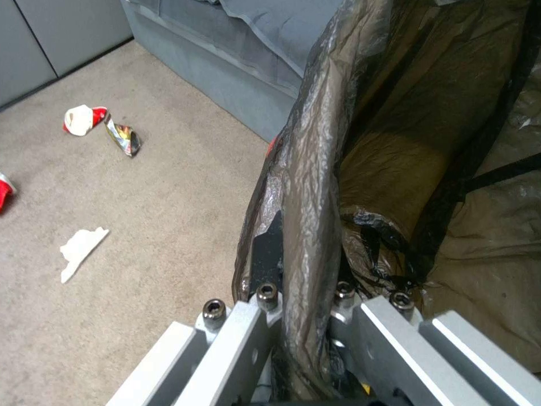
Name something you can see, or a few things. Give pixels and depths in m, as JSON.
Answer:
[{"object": "white paper", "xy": [81, 251], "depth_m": 0.721}, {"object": "dark wrapper", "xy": [123, 138], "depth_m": 0.930}]

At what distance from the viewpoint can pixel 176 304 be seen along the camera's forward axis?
61.5cm

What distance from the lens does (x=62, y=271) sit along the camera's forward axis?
0.693 m

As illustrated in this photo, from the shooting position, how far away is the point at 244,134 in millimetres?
917

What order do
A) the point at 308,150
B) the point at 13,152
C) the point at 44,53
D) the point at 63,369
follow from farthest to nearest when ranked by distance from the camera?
the point at 44,53 → the point at 13,152 → the point at 63,369 → the point at 308,150

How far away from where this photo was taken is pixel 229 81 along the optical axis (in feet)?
2.739

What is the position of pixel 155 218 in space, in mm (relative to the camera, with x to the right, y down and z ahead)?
(-316, 32, 760)

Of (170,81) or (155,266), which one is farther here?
(170,81)

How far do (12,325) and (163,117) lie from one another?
2.063ft

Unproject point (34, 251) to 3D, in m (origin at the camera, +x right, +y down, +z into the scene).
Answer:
(-0.635, 0.099, 0.737)

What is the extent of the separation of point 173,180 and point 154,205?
0.275ft

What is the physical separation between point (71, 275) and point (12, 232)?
0.897ft

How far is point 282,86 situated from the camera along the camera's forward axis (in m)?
0.616

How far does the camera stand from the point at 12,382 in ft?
1.829

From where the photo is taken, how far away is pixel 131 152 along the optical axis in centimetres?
91.1

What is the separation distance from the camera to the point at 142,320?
601mm

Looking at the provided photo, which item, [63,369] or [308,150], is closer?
[308,150]

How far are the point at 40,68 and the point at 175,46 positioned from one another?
73.0cm
